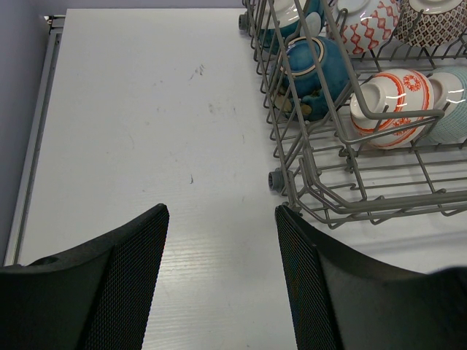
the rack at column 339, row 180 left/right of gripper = right
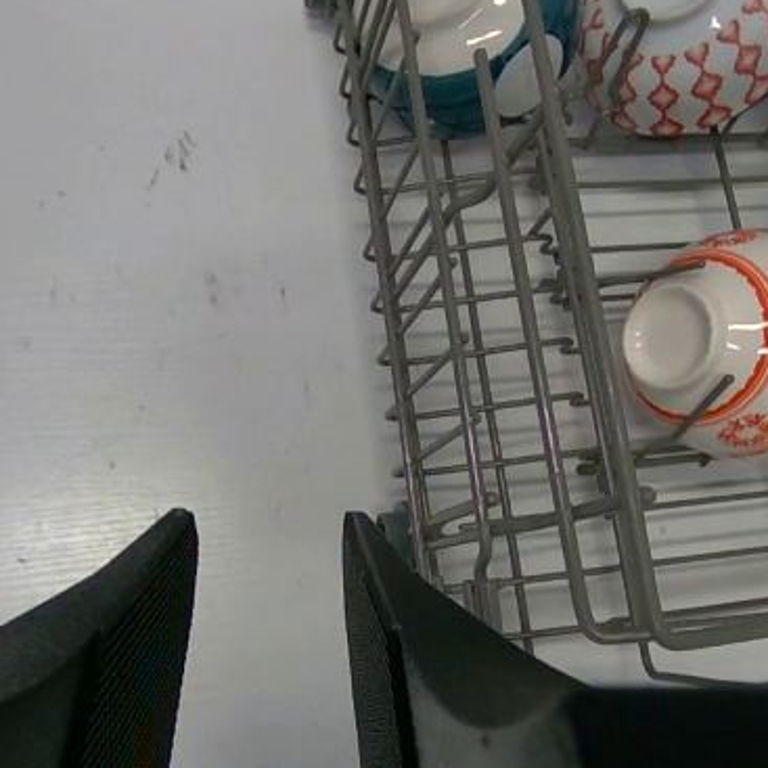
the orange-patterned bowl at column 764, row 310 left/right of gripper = right
